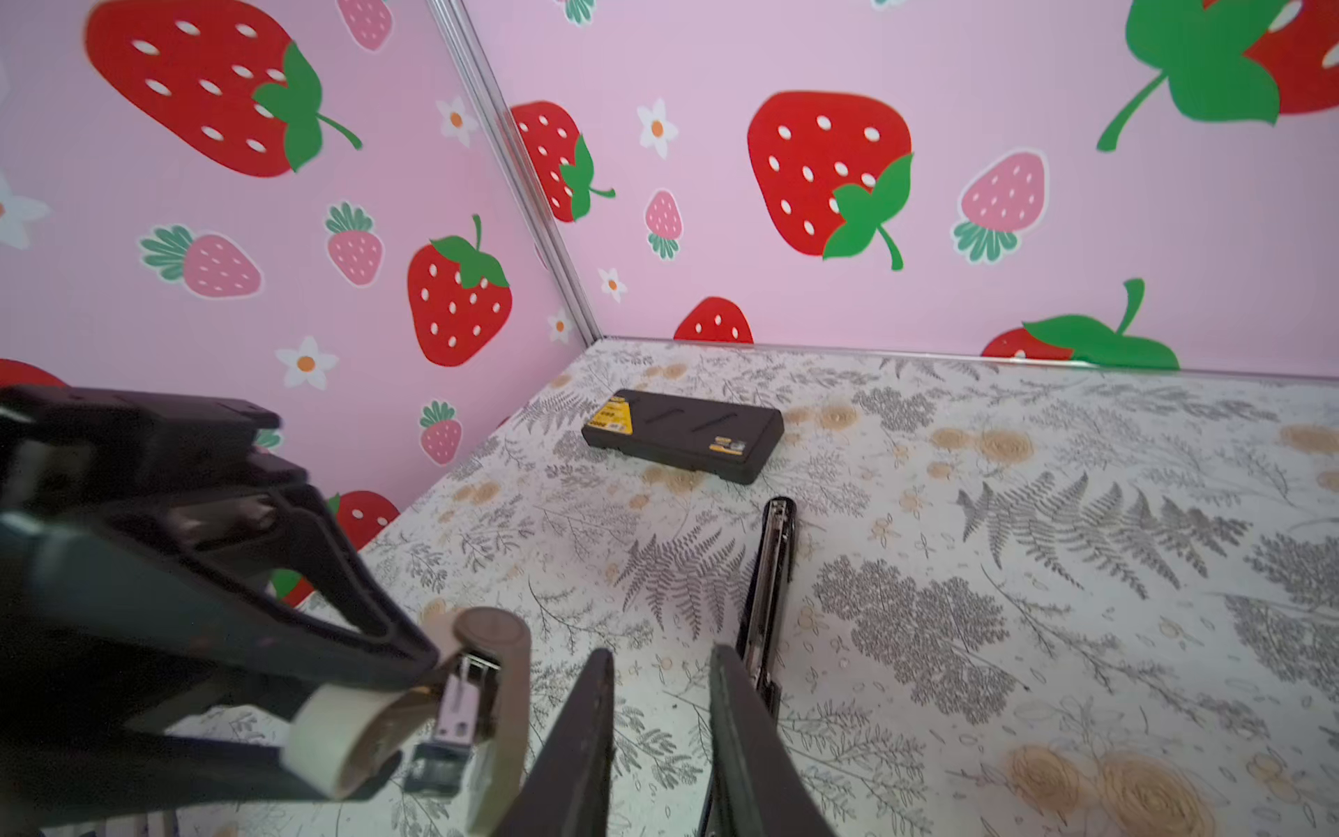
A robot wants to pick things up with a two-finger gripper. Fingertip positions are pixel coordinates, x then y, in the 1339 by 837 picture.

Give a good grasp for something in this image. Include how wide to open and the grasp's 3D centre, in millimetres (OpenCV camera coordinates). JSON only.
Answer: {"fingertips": [[748, 564], [808, 604]], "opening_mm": 59, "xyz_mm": [90, 130, 370]}

